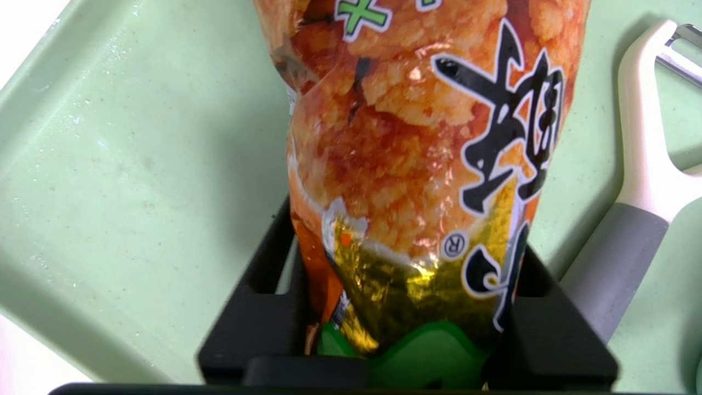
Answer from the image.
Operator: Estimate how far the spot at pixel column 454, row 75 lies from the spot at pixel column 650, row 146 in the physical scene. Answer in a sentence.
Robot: Measured in 3D, the distance from the spot at pixel column 650, row 146 to the spot at pixel column 454, row 75 is 0.107 m.
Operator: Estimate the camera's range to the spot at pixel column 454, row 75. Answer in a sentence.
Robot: In camera coordinates, the spot at pixel column 454, row 75 has a depth of 0.062 m.
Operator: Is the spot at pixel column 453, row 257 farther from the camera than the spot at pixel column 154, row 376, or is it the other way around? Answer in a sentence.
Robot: Checking the spot at pixel column 453, row 257 against the spot at pixel column 154, row 376, the farther from the camera turns out to be the spot at pixel column 154, row 376.
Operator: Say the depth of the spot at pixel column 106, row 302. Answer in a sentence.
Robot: The distance between the lens and the spot at pixel column 106, row 302 is 0.138 m.
